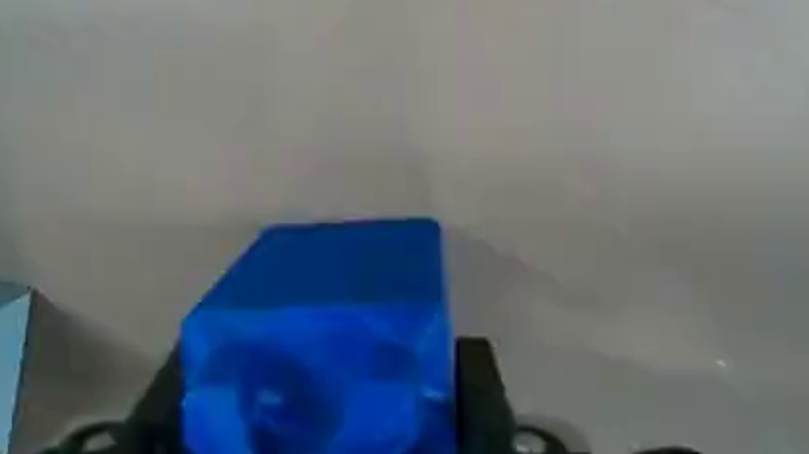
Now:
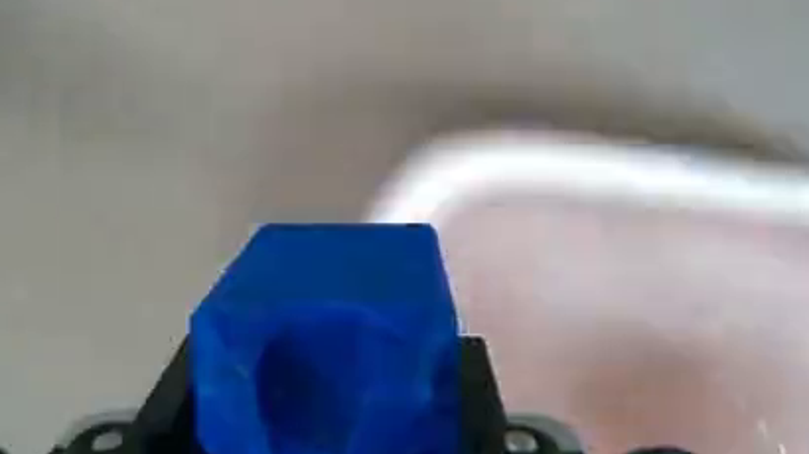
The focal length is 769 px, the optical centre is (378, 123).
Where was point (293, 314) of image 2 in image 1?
moved
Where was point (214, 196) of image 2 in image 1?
out of view
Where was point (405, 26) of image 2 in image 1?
out of view
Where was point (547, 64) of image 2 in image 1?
out of view
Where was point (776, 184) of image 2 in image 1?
out of view
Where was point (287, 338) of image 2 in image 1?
moved
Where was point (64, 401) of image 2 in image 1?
out of view
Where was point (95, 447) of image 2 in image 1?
on the gripper
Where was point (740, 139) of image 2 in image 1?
out of view
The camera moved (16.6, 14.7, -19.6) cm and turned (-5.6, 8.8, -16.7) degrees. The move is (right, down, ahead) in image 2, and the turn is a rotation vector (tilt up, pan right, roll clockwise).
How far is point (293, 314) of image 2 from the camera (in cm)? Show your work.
In image 1: it moved, so can't triangulate
Estimated depth ≈ 13.0 cm
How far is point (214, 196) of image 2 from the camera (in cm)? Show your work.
In image 1: out of view, so can't triangulate
Estimated depth ≈ 42.6 cm
